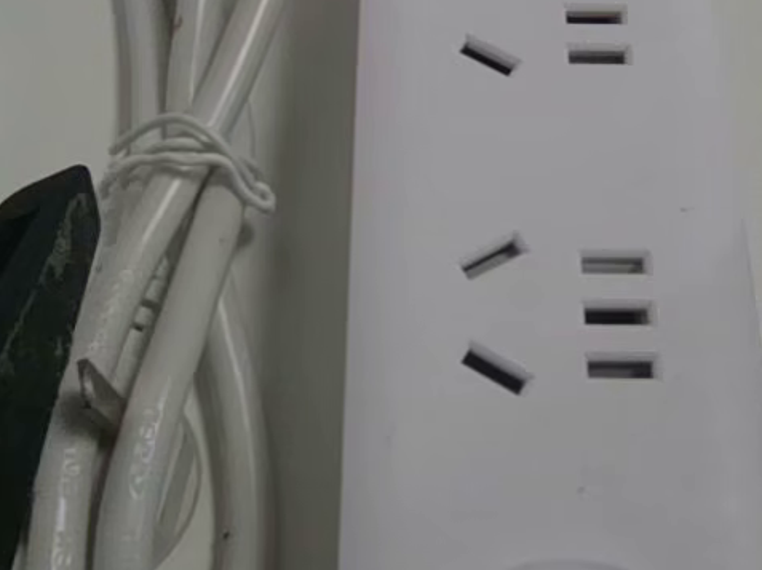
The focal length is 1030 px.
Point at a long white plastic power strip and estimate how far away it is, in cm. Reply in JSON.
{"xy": [558, 182], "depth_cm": 12.5}
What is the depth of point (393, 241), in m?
0.123
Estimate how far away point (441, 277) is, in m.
0.120
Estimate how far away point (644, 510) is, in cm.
10.8
